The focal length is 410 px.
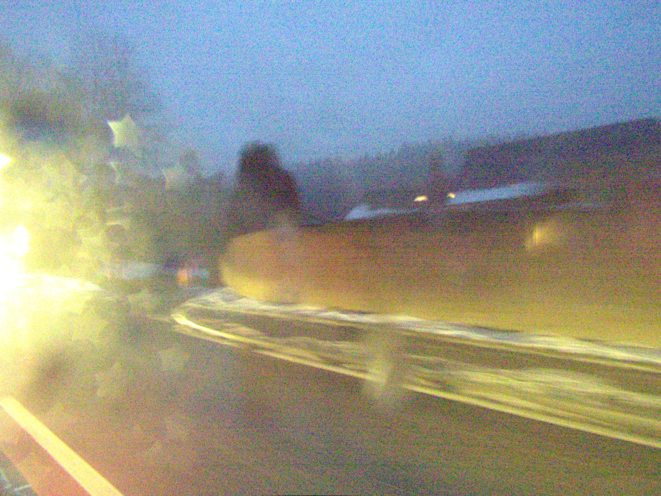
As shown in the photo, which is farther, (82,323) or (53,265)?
(53,265)

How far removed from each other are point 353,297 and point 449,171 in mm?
3001

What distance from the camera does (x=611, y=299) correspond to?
5535mm

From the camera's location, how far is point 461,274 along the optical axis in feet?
22.3

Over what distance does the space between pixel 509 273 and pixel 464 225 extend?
977mm

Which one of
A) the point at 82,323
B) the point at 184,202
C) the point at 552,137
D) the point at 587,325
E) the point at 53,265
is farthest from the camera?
the point at 184,202

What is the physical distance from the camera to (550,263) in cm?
595

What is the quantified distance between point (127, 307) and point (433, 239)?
8.80 m

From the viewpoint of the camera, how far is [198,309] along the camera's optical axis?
10.1 meters

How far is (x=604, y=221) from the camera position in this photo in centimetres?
549

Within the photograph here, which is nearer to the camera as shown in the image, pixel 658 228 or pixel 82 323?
pixel 658 228

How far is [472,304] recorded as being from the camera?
6678 millimetres

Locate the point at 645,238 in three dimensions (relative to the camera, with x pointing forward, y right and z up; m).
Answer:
(5.27, 3.91, 0.12)

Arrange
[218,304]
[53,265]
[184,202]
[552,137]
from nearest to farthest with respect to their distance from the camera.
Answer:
[552,137] → [218,304] → [53,265] → [184,202]

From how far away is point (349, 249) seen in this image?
8.29 m

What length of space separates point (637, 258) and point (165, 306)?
11172 millimetres

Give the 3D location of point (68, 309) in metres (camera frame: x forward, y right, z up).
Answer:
(10.89, -7.09, -1.62)

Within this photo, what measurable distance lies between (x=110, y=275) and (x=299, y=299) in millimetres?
32119

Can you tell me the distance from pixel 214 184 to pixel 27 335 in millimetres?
53029

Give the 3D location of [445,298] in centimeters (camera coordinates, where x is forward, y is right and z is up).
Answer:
(698, 193, -82)

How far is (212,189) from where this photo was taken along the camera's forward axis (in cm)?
7473

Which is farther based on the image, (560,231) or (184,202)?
(184,202)

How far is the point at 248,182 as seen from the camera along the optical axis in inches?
760
